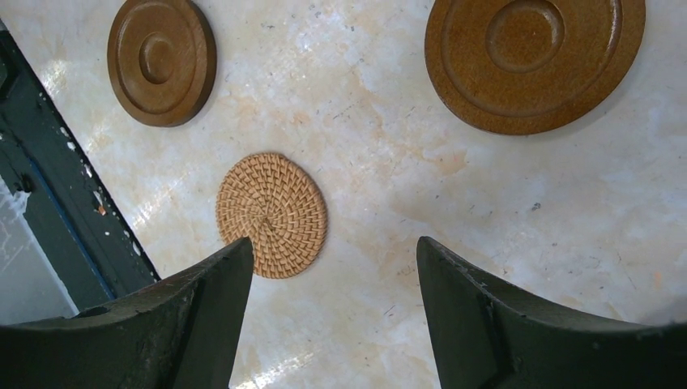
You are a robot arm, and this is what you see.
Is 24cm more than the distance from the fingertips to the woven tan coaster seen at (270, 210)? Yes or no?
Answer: yes
